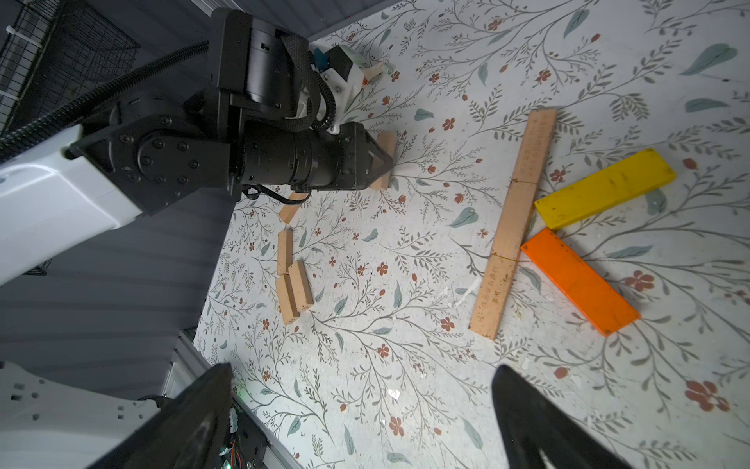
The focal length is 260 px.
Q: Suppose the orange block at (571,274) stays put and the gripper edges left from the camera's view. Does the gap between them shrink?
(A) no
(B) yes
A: (A) no
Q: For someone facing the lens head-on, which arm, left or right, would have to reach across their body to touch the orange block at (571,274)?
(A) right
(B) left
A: (A) right
